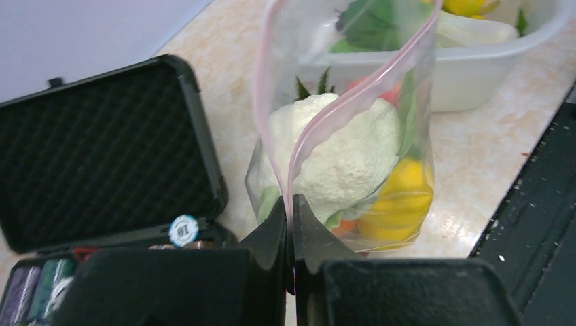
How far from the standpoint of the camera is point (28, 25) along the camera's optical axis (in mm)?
498

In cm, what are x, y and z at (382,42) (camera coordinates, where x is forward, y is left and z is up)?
(42.9, -13.1, 17.8)

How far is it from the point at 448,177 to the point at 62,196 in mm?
543

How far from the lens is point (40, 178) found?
1.369ft

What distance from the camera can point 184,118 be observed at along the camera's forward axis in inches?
14.79

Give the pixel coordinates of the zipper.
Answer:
(353, 102)

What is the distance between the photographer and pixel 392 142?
6.65 inches

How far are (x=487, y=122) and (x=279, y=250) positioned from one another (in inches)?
17.25

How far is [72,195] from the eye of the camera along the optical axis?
0.419 m

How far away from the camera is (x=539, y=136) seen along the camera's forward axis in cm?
38.6

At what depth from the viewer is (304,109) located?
0.158 meters

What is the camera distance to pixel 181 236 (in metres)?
0.375

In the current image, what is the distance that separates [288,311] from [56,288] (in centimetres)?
44.1

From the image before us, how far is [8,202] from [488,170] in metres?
0.674

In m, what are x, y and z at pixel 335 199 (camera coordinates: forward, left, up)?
(0.153, -0.022, -0.019)

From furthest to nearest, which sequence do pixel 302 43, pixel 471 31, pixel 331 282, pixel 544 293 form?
pixel 302 43
pixel 471 31
pixel 544 293
pixel 331 282

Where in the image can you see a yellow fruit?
[405,197]

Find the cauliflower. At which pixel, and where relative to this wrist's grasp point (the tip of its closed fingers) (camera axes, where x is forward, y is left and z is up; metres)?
(342,160), offset (0.004, -0.026, 0.021)

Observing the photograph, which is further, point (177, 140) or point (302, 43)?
point (302, 43)

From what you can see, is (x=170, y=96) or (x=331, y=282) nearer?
(x=331, y=282)
